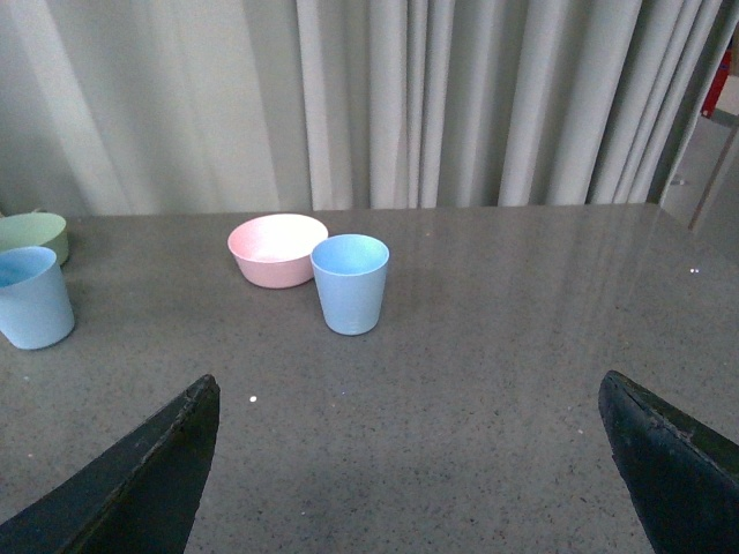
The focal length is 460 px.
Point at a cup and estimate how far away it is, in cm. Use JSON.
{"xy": [350, 262], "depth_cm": 49.0}
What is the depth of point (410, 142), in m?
0.666
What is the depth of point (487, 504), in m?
0.318
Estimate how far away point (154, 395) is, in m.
0.403
